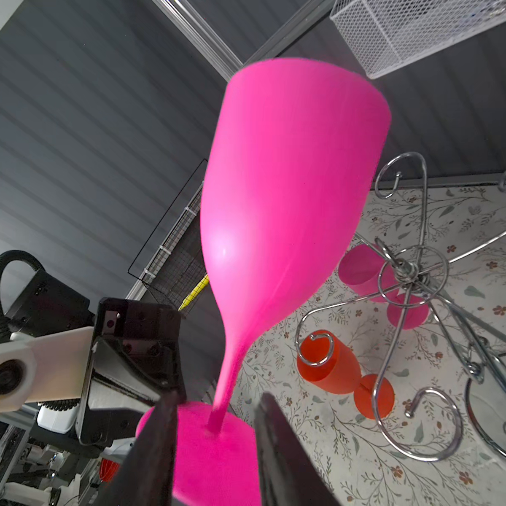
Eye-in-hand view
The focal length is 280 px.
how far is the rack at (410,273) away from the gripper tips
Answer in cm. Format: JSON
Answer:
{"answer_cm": 22.5}
